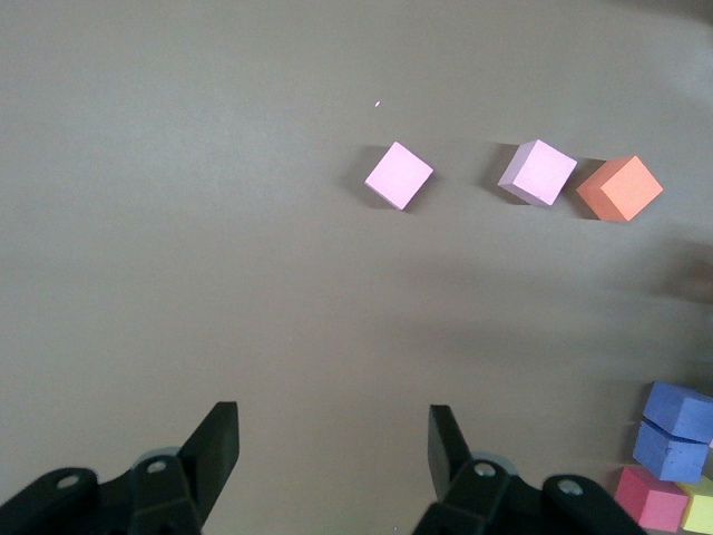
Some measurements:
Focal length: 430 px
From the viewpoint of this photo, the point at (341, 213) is 60.7 centimeters away.
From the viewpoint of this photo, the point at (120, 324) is 62.3 centimeters away.
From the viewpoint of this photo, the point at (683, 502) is 62.3 centimeters away.
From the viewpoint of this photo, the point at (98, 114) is 57.8 centimeters away.
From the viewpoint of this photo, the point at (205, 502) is 12.4 centimeters away.
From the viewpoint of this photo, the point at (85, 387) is 63.6 centimeters away.
